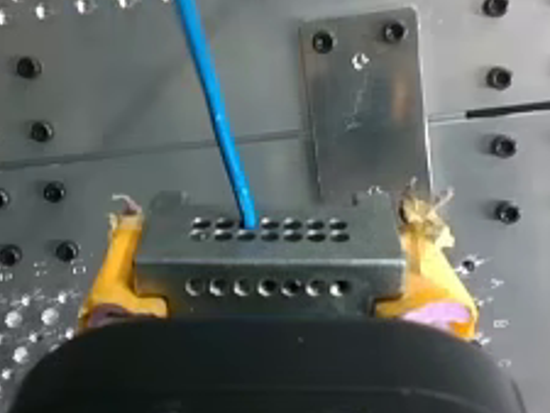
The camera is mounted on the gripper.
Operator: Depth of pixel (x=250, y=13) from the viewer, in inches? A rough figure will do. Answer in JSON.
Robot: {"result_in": 13}
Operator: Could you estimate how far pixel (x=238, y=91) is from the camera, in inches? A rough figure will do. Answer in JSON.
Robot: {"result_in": 14}
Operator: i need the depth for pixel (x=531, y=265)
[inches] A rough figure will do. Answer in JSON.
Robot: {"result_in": 14}
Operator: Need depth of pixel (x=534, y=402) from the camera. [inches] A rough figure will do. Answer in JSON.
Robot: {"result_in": 15}
